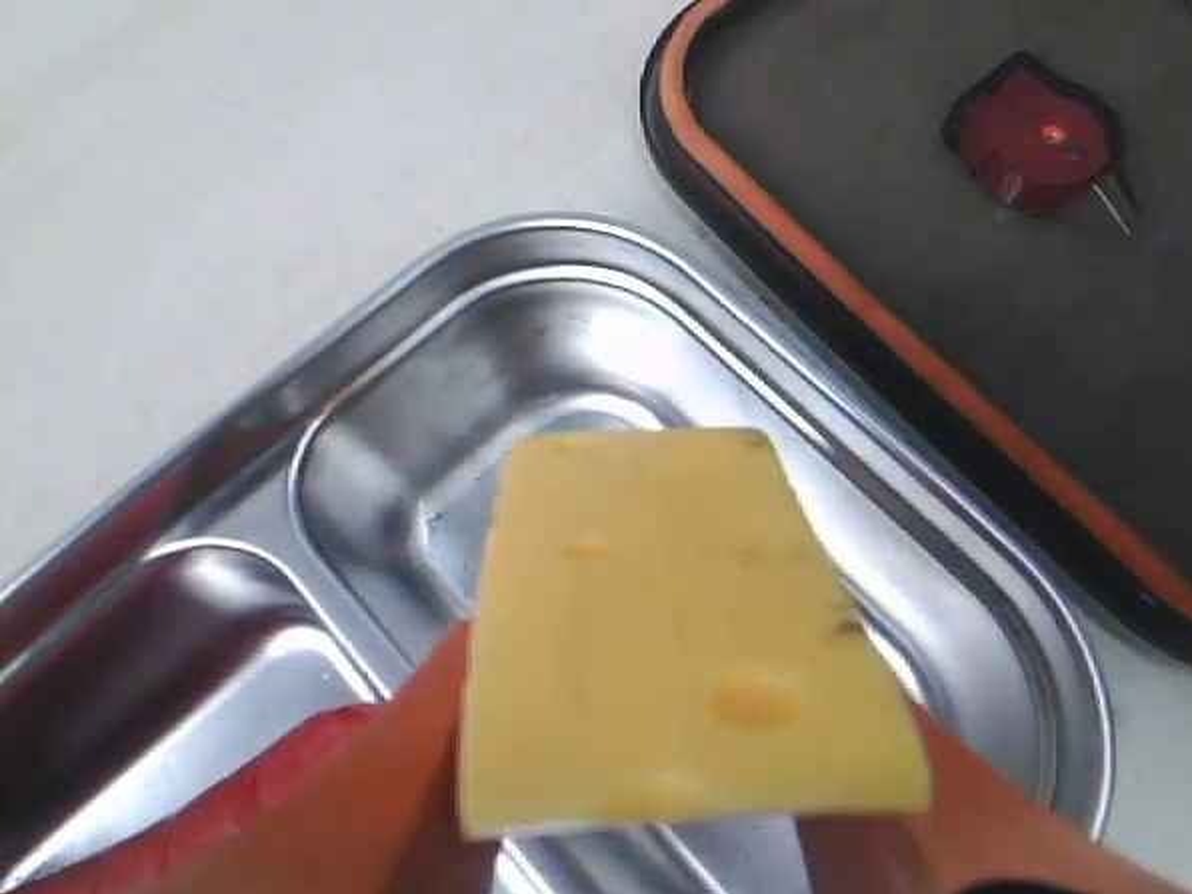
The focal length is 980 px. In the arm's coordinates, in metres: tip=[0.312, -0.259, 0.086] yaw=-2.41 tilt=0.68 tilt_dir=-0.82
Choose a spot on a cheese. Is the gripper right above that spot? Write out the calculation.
Cheese: at (677, 665)
Going straight down, the gripper lands at: (650, 697)
Offset right in the image ≈ 0.001 m
Offset up in the image ≈ 0.000 m
Image right, in the arm's axes = (cos(yaw), sin(yaw)) = (cos(-2.41), sin(-2.41)) = (-0.744, -0.668)
Image up, in the arm's axes = (-sin(yaw), cos(yaw)) = (0.668, -0.744)
Move = offset right × image right + offset up × image up = 0.001 × (-0.744, -0.668) + 0.000 × (0.668, -0.744) = (-0.001, -0.001) m
Goal = tip + move = (0.312, -0.259) + (-0.001, -0.001) = (0.311, -0.260) m
Length of the move = √((-0.001)² + (-0.001)²) = 0.001 m
Lined up (within 0.02 m)? 0.001 < 0.02, so yes
